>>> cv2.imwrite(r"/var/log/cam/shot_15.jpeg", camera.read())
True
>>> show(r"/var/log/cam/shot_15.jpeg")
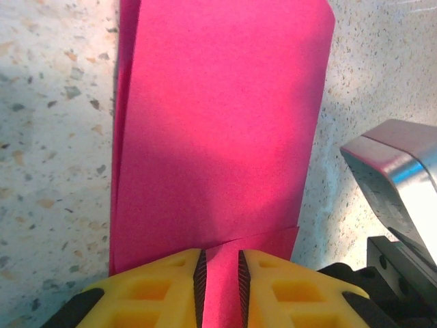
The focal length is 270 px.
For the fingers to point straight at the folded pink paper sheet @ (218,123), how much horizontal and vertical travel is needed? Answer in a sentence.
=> The in-plane displacement between the gripper axis and the folded pink paper sheet @ (218,123) amounts to 0.1 inches left and 1.7 inches up.
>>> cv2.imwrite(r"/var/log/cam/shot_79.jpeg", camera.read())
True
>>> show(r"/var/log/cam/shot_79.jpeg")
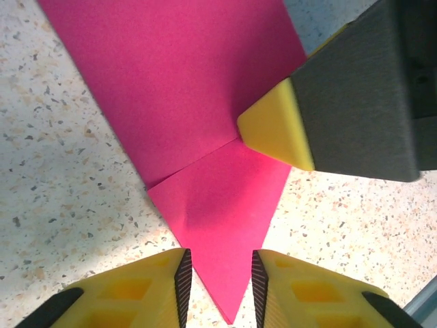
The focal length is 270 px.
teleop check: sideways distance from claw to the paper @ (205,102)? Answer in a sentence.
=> The off-center distance of the paper @ (205,102) from the gripper centerline is 0.4 inches left.
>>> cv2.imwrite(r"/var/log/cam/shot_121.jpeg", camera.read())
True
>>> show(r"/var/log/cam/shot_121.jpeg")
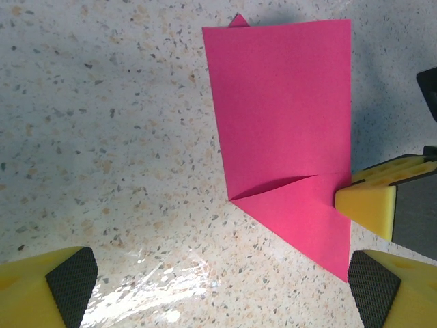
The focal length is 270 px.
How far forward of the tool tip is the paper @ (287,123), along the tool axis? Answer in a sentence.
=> Along where the gripper points, the separation between its tips and the paper @ (287,123) is 3.9 inches.
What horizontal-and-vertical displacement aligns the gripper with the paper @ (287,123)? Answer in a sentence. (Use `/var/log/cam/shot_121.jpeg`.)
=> Aligning the claw with the paper @ (287,123) in the gripper frame takes 1.6 inches right and 0.7 inches up.
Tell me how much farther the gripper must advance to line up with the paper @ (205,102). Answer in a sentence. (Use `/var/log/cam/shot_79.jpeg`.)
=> The approach-axis offset between the TCP and the paper @ (205,102) is 2.9 inches.
